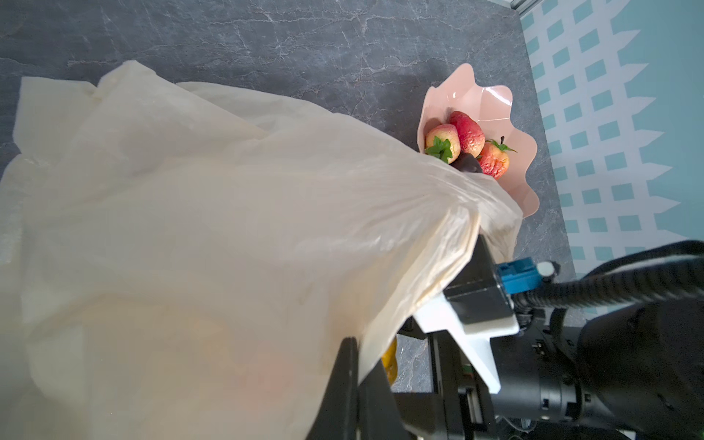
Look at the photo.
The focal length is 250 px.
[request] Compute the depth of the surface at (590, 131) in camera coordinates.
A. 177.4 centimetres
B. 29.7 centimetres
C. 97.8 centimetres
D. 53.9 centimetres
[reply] D
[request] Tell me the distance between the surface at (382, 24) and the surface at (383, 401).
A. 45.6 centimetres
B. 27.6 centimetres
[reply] A
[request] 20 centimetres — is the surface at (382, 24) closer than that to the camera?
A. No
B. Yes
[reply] A
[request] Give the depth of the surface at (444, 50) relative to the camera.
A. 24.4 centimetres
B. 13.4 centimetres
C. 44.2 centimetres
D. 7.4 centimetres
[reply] C
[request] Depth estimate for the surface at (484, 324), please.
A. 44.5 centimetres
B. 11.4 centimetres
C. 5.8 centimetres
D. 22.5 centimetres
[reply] B
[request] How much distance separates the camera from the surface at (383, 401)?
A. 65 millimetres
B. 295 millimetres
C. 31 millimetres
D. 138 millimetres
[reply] A
